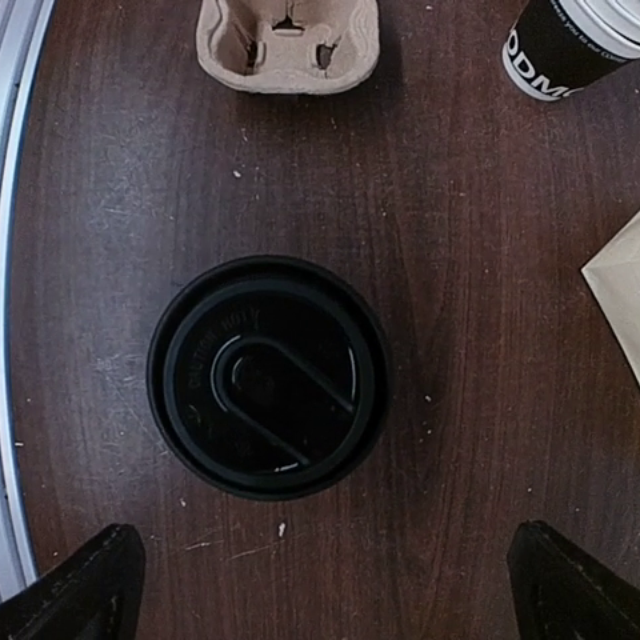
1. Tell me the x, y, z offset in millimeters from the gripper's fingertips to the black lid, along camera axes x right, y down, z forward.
(-19, -39, 54)
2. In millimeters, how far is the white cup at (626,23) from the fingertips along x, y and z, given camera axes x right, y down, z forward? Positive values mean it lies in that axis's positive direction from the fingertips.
(158, -208, 72)
